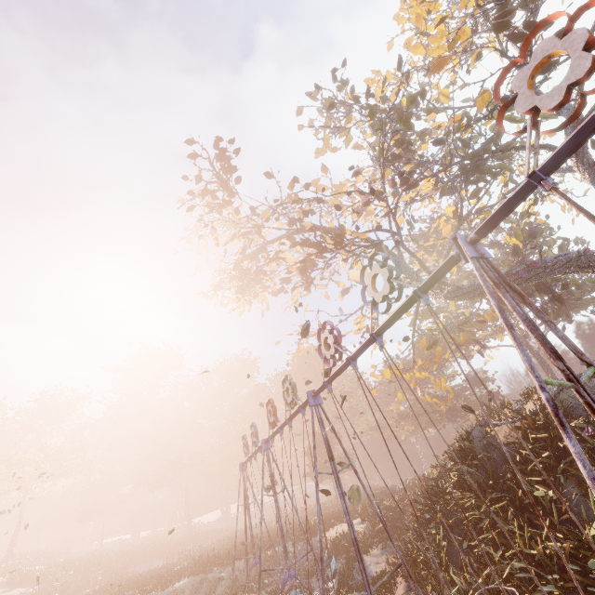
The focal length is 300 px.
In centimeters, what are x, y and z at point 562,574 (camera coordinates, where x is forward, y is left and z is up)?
(702, -626, -653)

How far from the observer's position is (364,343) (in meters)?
6.11

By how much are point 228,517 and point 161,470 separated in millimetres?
18938

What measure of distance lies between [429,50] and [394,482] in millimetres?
70311

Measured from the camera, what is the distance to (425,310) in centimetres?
3809

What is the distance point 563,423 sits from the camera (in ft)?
8.50

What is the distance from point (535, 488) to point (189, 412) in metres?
69.1

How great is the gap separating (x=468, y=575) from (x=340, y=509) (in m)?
26.4

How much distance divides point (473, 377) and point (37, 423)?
7261 cm

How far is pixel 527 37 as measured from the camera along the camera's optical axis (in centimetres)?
329

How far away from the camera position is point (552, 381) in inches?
113

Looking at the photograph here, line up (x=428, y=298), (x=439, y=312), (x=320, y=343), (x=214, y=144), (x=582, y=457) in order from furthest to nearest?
(x=439, y=312) → (x=214, y=144) → (x=320, y=343) → (x=428, y=298) → (x=582, y=457)

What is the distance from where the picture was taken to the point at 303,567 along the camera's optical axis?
1825cm

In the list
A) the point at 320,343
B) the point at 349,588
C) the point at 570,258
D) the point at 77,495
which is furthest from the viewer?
the point at 77,495

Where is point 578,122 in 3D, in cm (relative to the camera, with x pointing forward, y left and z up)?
(1527, -1443, 899)

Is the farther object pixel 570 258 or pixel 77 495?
pixel 77 495

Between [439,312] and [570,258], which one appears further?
[439,312]

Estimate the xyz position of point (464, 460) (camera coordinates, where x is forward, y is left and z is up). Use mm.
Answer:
(11188, -6275, -6136)

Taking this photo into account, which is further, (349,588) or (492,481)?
(349,588)

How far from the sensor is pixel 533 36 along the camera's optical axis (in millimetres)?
3297

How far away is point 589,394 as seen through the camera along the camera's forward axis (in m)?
2.93

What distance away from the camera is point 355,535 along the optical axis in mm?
6785

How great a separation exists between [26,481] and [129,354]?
92.8 feet
